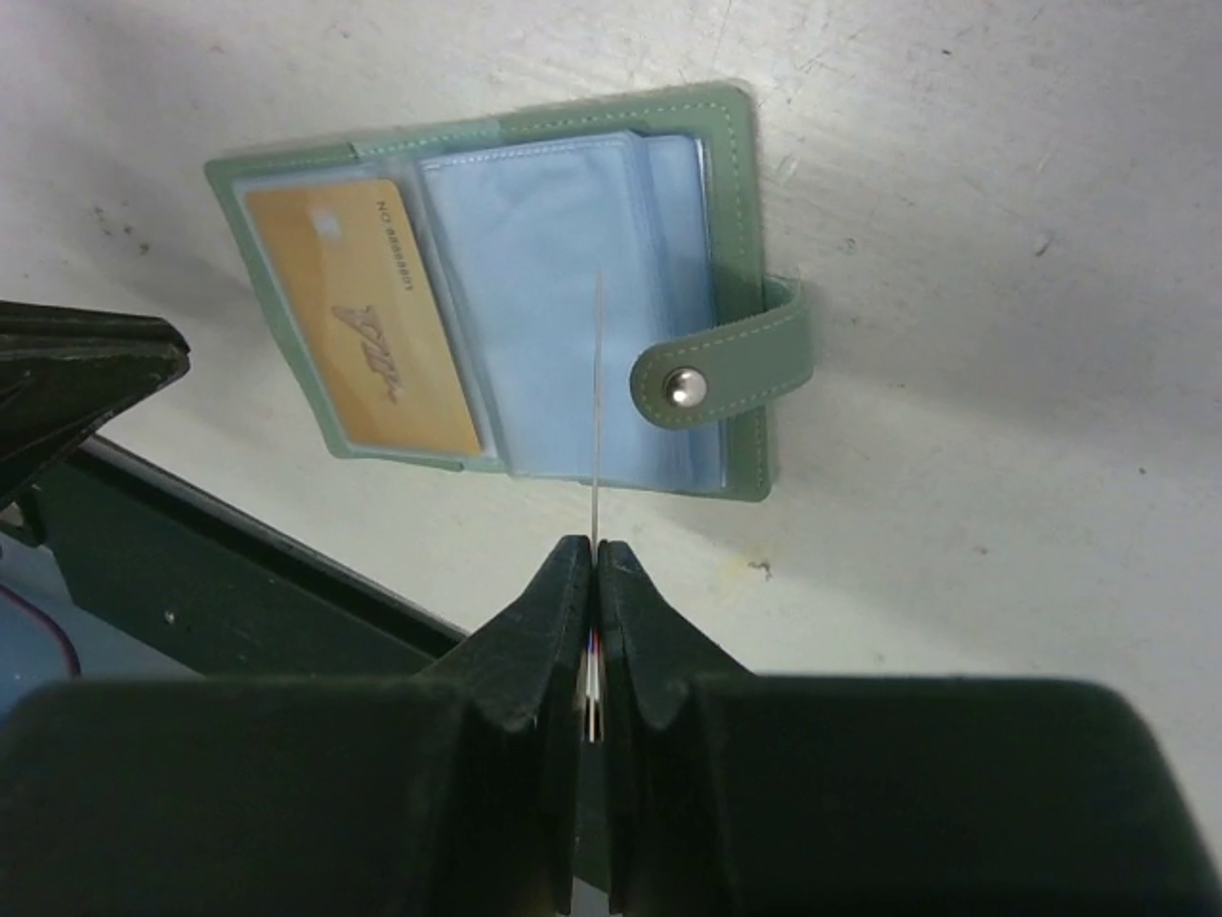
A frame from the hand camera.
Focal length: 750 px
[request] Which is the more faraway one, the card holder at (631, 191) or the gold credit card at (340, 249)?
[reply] gold credit card
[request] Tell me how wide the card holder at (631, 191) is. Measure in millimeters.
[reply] 100
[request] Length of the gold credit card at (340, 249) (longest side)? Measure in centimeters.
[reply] 8.4
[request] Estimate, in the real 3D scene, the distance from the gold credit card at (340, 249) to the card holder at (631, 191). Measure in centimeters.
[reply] 8.7
